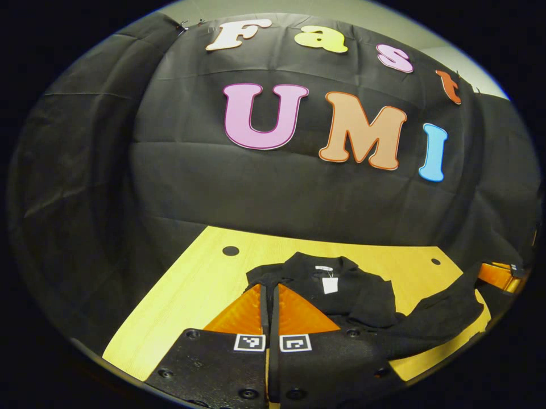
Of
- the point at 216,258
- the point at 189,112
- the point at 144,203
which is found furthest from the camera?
the point at 144,203

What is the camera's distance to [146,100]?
0.52 metres

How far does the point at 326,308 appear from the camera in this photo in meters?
0.29

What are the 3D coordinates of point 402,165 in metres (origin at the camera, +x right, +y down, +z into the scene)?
(0.501, -0.173, 0.552)

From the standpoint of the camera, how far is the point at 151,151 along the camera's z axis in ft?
1.96

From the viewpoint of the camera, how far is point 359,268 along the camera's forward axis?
1.413 ft

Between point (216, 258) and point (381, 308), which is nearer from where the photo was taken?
point (381, 308)

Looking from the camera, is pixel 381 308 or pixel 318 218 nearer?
pixel 381 308

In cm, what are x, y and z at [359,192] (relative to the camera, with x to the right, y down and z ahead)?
(32.5, -5.0, 61.8)

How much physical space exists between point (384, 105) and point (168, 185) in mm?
913

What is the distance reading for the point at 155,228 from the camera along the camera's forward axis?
700 millimetres

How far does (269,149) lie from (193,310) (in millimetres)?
575

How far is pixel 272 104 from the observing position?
1.755 ft

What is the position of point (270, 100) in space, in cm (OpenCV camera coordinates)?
(-0.8, -41.2, 52.9)

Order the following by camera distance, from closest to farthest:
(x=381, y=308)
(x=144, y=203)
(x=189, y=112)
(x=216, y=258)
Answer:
1. (x=381, y=308)
2. (x=216, y=258)
3. (x=189, y=112)
4. (x=144, y=203)

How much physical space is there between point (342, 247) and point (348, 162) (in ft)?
1.13

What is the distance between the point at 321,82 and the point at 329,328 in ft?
2.37

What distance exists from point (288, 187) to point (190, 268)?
43.7 cm

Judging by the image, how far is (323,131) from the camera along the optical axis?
551 millimetres

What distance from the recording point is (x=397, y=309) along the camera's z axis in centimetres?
28.8

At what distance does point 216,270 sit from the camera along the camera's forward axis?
0.42 meters

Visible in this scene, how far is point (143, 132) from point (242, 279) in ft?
2.50

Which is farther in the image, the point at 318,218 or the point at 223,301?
the point at 318,218
